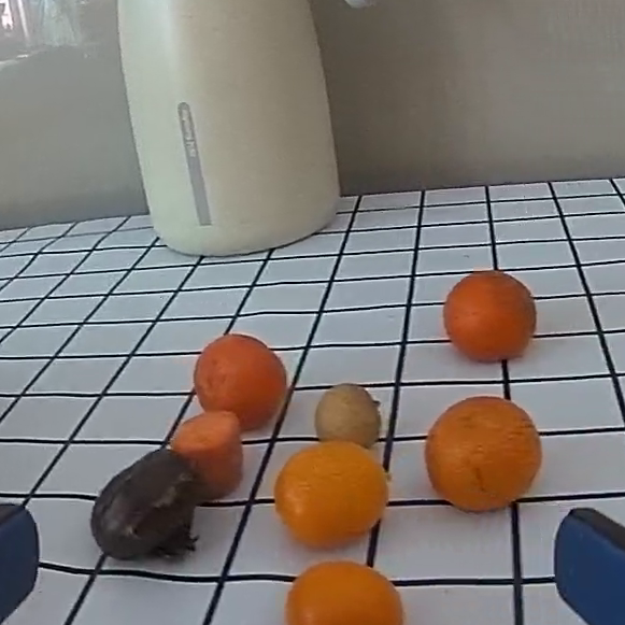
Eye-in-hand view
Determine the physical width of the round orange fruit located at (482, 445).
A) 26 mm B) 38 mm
B
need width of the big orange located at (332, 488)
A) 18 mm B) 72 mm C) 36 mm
C
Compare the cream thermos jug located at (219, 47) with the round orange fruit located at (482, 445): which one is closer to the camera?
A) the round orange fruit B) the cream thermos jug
A
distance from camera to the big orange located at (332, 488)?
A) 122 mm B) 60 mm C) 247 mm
C
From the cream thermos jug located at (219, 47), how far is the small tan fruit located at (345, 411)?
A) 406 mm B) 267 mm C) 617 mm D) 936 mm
B
